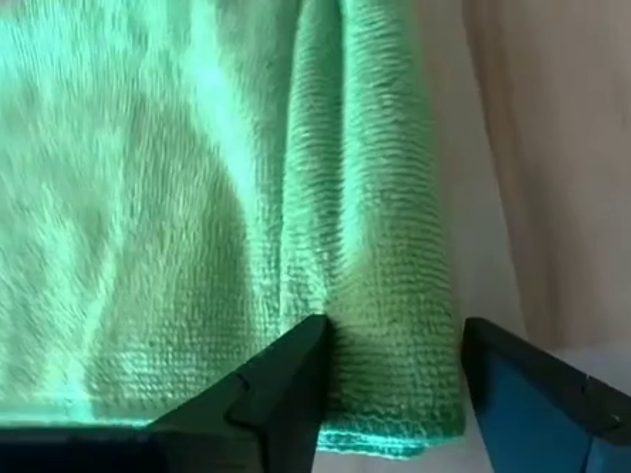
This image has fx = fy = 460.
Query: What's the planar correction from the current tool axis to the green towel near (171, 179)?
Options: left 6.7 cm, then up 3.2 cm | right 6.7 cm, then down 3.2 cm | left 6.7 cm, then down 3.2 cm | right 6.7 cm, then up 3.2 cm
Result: left 6.7 cm, then up 3.2 cm
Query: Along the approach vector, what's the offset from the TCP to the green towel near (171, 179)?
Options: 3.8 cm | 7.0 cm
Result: 3.8 cm
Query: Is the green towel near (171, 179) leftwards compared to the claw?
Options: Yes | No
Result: Yes
